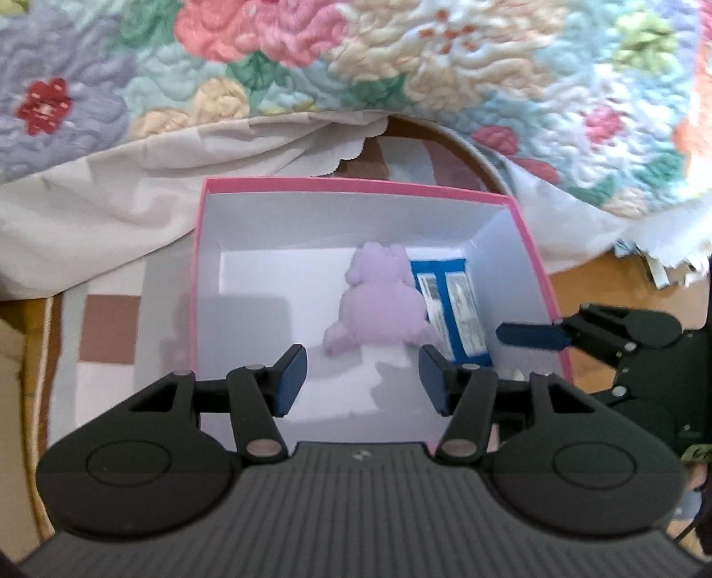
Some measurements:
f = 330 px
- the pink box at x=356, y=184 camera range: 25.1 cm.
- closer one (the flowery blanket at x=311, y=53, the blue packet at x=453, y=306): The flowery blanket.
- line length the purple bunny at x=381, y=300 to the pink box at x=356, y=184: 10.3 cm.
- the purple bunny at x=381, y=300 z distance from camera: 29.1 cm.
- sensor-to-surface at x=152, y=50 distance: 16.7 cm.
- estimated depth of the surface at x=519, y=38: 15.5 cm.
